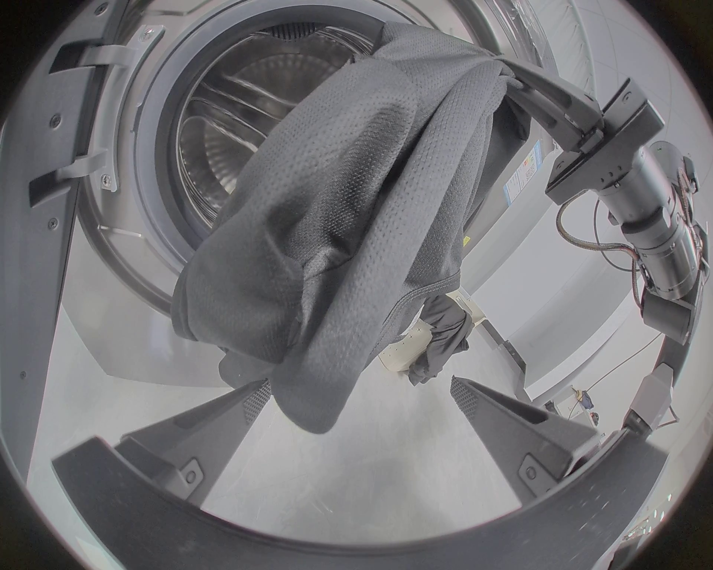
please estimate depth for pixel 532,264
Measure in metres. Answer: 1.701m
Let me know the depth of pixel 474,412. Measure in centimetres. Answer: 7.2cm
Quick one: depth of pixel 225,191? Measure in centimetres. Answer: 36.3cm
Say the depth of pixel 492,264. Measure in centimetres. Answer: 192.8cm
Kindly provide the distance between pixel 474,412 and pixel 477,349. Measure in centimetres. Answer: 173.7cm
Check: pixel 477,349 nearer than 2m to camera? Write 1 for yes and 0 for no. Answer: 1
